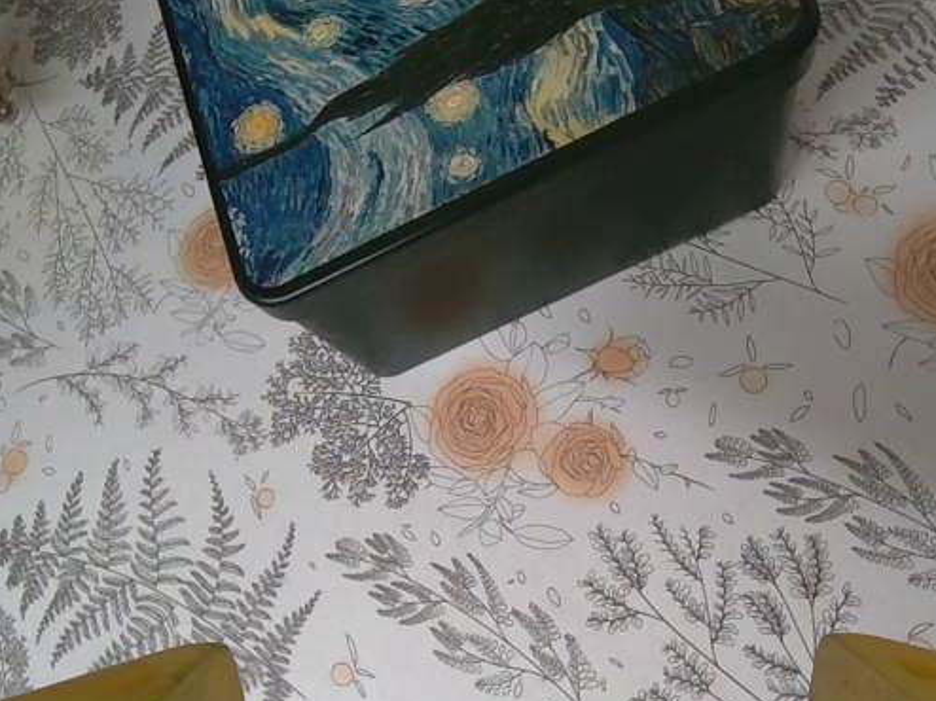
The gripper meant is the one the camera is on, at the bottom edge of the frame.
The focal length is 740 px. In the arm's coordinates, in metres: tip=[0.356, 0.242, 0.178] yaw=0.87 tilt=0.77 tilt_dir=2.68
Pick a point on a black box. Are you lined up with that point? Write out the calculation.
Black box: at (455, 127)
Where the gripper would land if it went straight down: (632, 644)
Error right in the picture ≈ -0.034 m
Error up in the picture ≈ 0.141 m
Picture right, in the arm's axes = (cos(yaw), sin(yaw)) = (cos(0.87), sin(0.87)) = (0.645, 0.764)
Picture up, in the arm's axes = (-sin(yaw), cos(yaw)) = (-0.764, 0.645)
Move = error right · picture right + error up · picture up = -0.034 · (0.645, 0.764) + 0.141 · (-0.764, 0.645) = (-0.130, 0.065) m
Goal = tip + move = (0.356, 0.242) + (-0.130, 0.065) = (0.226, 0.307) m
Distance to move = √((-0.130)² + 0.065²) = 0.145 m
Lined up (within 0.02 m)? 0.145 ≥ 0.02, so no
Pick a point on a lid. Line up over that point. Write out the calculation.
Lid: at (374, 78)
Where the gripper would land if it went straight down: (632, 644)
Error right in the picture ≈ -0.059 m
Error up in the picture ≈ 0.162 m
Picture right, in the arm's axes = (cos(yaw), sin(yaw)) = (cos(0.87), sin(0.87)) = (0.645, 0.764)
Picture up, in the arm's axes = (-sin(yaw), cos(yaw)) = (-0.764, 0.645)
Move = error right · picture right + error up · picture up = -0.059 · (0.645, 0.764) + 0.162 · (-0.764, 0.645) = (-0.162, 0.059) m
Goal = tip + move = (0.356, 0.242) + (-0.162, 0.059) = (0.194, 0.301) m
Distance to move = √((-0.162)² + 0.059²) = 0.172 m
Lined up before the move (within 0.02 m)? 0.172 ≥ 0.02, so no
